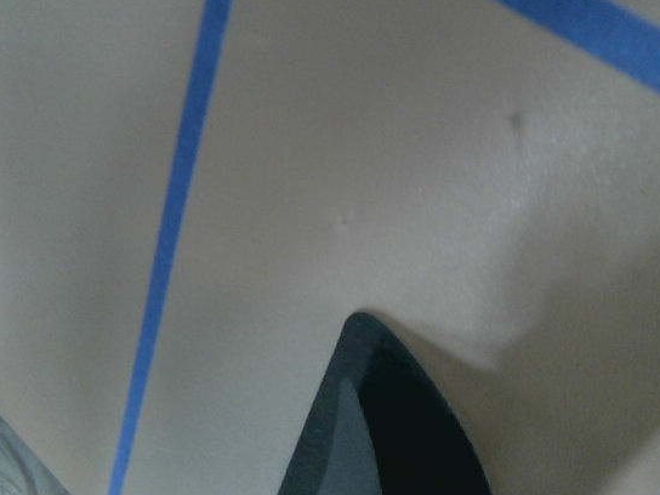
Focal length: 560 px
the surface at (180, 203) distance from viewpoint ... 22 centimeters
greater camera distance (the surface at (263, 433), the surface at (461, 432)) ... the surface at (263, 433)
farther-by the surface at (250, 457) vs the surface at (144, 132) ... 4 centimeters
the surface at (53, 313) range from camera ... 31 centimeters
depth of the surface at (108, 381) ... 31 centimeters
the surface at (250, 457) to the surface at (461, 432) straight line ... 12 centimeters
